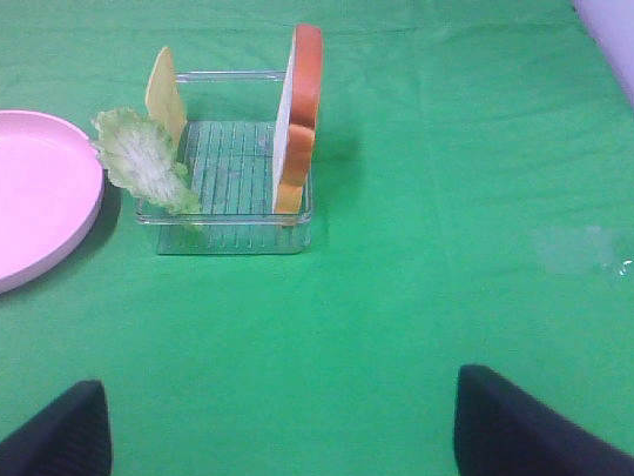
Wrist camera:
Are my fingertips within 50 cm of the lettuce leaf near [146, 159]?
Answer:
yes
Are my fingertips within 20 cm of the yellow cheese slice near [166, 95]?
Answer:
no
